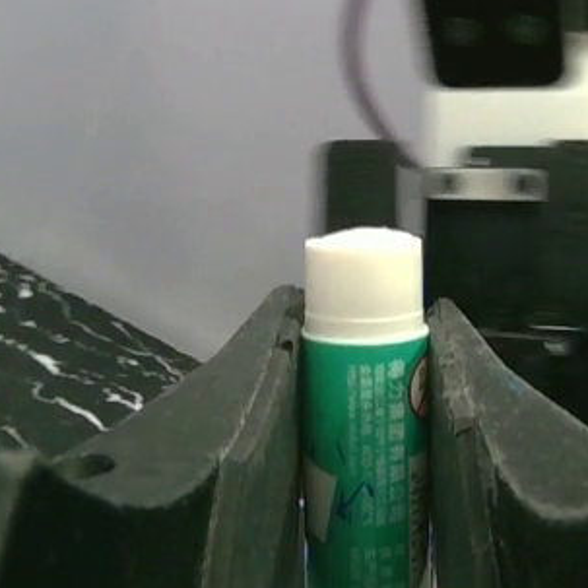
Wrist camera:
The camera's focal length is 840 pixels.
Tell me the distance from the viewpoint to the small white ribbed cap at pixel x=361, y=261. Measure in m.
It's 0.119 m away.

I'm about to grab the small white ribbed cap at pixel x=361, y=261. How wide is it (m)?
About 0.017 m.

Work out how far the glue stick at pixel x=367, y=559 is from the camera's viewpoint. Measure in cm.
Approximately 11.8 cm.

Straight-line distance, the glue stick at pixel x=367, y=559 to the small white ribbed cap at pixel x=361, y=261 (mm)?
Close to 42 mm.

